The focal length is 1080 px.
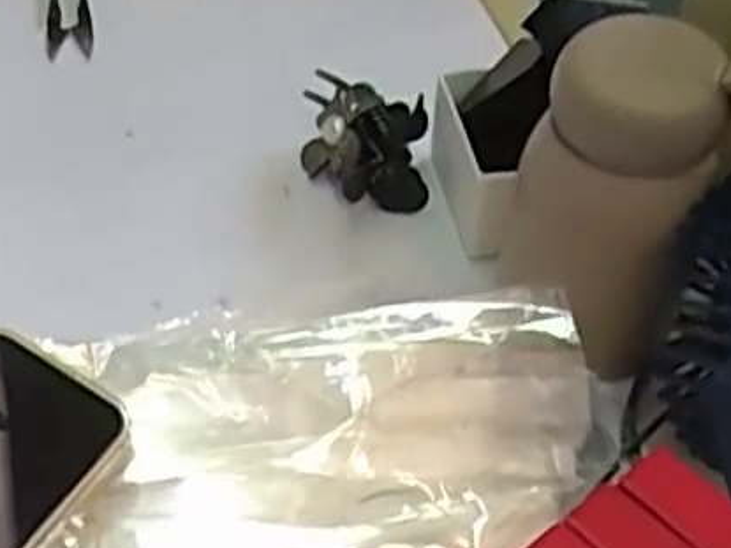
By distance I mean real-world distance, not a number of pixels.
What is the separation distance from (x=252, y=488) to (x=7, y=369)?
1.191 metres

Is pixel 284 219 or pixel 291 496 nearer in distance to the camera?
pixel 291 496

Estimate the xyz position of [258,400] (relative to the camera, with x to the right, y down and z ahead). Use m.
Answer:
(-0.041, 0.048, 0.410)

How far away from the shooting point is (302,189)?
559 millimetres

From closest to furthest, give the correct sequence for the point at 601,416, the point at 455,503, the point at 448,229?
the point at 455,503
the point at 601,416
the point at 448,229

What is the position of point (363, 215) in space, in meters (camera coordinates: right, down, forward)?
(-0.001, -0.029, 0.546)

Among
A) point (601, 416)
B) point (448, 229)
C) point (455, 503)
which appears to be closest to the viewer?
point (455, 503)

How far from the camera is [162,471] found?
390mm

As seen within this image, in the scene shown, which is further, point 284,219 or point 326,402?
point 284,219

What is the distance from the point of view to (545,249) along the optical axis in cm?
45.2

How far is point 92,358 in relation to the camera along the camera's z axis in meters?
0.419

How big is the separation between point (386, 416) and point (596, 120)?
0.444ft

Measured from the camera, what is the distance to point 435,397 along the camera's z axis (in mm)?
411

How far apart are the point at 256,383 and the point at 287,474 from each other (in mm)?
40

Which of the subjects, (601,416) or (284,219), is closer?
(601,416)

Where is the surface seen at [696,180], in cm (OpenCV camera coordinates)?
(12.5, -3.5, 41.0)

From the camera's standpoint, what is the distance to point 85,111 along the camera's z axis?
0.671 meters

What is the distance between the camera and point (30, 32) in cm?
65.4

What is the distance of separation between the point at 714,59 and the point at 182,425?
23.2 cm

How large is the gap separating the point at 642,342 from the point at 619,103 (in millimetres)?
113

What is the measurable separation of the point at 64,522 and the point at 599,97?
0.240m

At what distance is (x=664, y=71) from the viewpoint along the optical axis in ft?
1.235

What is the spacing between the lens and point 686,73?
0.377 metres
